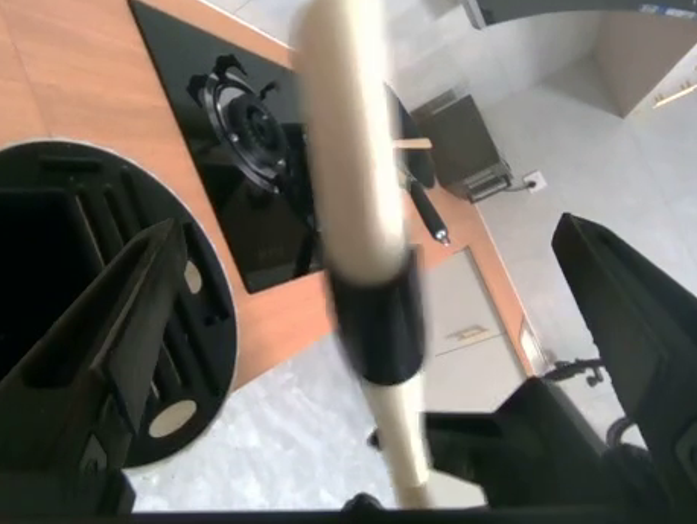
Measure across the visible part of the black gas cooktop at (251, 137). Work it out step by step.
Actual size ≈ 37.8 cm
Edge pixels: (209, 34), (307, 273)
Apparent size = √((307 − 209)² + (273 − 34)²) = 258 px
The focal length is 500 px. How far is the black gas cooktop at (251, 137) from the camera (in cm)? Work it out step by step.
Depth = focal length × actual size ÷ apparent size = 500 × 37.8 ÷ 258 = 73.3 cm
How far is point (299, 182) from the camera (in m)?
0.760
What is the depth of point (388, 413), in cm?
11.9
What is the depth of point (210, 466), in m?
1.440
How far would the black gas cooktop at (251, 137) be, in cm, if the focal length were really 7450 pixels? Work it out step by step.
Depth = focal length × actual size ÷ apparent size = 7450 × 37.8 ÷ 258 = 1091.5 cm
